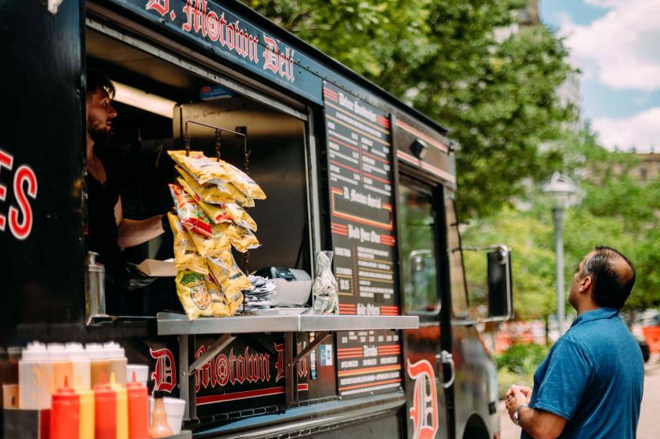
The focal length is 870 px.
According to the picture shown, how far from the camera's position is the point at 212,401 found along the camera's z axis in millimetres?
3368

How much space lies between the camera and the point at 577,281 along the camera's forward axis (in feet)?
11.9

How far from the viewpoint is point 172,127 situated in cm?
496

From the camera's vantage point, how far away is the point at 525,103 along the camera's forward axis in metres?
16.1

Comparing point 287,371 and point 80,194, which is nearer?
point 80,194

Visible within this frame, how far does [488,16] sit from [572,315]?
21.2 m

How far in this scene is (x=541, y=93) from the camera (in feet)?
54.4

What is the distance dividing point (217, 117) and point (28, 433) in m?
2.51

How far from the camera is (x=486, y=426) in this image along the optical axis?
6.72m

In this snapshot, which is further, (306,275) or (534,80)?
(534,80)

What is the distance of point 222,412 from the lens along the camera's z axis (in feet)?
11.3

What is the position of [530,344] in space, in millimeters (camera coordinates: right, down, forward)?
(4407, 2751, 19301)

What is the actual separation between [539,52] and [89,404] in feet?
51.5

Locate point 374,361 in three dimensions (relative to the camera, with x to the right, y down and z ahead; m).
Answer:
(0.25, 0.79, 4.85)

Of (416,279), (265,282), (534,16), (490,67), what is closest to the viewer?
(265,282)

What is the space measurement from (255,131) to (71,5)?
181 centimetres

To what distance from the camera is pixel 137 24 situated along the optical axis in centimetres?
314

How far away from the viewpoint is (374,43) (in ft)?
38.9

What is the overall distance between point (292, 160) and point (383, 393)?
4.68 ft

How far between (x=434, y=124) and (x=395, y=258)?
62.3 inches

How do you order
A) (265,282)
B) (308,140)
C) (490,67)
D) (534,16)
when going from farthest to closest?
(534,16) → (490,67) → (308,140) → (265,282)

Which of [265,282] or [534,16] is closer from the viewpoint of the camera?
[265,282]

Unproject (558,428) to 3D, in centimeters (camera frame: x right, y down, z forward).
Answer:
(87, 80, 336)
